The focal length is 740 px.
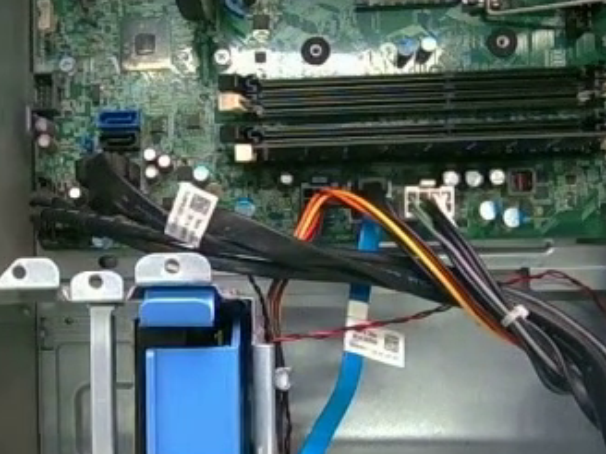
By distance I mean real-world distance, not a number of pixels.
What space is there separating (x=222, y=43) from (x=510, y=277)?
155mm

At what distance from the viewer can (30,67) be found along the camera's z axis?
30.1 centimetres

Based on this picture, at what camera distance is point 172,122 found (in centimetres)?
30.9

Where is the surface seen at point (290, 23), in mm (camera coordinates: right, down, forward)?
(-6, -85, 317)

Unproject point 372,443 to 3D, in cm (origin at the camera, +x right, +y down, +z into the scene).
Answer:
(3.0, 9.5, 32.1)

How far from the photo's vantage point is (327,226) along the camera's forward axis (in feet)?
0.952

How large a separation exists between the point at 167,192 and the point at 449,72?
0.406 ft

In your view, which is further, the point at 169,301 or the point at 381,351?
the point at 381,351

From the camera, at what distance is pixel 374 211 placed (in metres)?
0.269

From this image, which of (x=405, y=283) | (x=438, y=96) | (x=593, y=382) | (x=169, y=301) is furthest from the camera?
(x=438, y=96)

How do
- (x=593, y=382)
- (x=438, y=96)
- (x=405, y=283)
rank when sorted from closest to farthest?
1. (x=593, y=382)
2. (x=405, y=283)
3. (x=438, y=96)

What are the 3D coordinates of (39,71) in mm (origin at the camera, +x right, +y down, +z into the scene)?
(-112, -67, 306)

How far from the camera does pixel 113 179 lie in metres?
0.253

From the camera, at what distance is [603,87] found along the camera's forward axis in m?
0.305

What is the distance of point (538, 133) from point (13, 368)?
0.223 m

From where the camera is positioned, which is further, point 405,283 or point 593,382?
point 405,283

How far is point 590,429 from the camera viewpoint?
326mm

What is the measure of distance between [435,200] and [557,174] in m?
0.063

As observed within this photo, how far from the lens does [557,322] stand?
0.255m

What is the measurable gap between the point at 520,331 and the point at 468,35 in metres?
0.131

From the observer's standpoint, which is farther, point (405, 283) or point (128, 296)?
point (405, 283)

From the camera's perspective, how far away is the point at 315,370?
1.058 ft

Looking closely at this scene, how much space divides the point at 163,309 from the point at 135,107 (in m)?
0.168
